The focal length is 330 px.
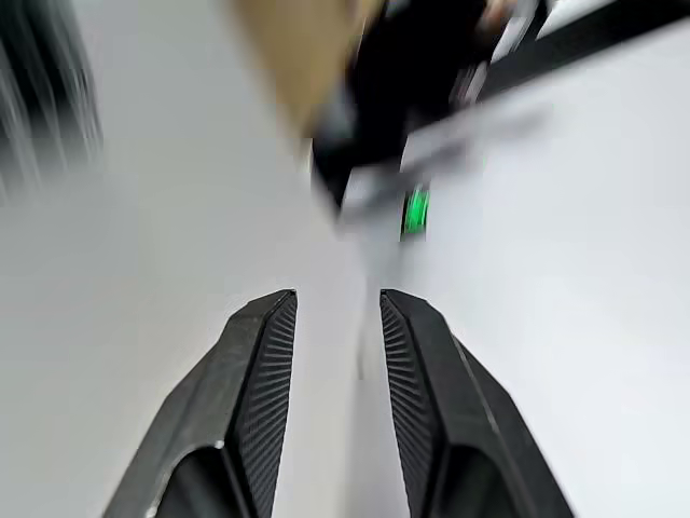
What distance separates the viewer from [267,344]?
0.072m

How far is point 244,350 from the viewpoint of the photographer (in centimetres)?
6.6

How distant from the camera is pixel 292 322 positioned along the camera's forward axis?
91 millimetres

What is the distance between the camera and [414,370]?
0.064 metres

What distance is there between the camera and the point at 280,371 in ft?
0.259

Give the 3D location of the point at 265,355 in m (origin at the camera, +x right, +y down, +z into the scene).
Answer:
(-0.016, 0.016, 0.069)

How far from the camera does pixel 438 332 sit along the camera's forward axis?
0.231 feet

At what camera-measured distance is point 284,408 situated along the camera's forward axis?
8.1cm

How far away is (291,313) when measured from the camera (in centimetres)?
9.0

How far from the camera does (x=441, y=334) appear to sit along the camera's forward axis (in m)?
0.070
